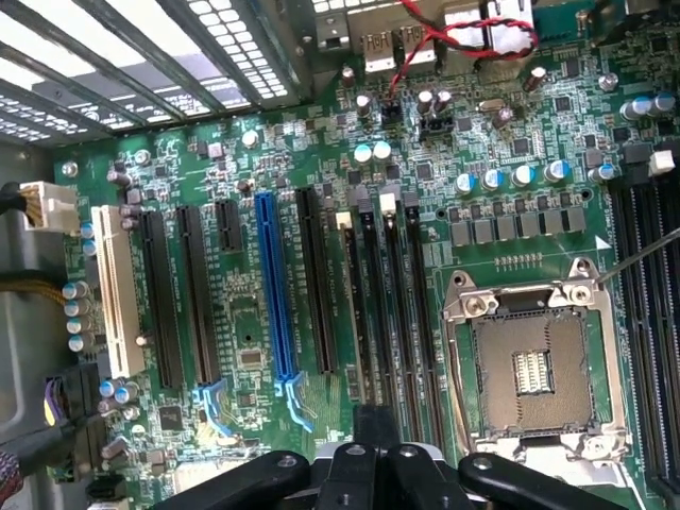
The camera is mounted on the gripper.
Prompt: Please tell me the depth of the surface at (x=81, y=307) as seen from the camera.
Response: 217 millimetres from the camera.

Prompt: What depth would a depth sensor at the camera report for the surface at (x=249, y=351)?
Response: Roughly 213 millimetres from the viewpoint.

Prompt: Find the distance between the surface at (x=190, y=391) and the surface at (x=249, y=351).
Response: It's about 39 millimetres.

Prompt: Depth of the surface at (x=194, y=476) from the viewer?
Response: I'd say 209 millimetres.

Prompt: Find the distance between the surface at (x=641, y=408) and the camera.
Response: The surface at (x=641, y=408) sits about 190 millimetres away.

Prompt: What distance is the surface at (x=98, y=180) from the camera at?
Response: Around 221 millimetres.

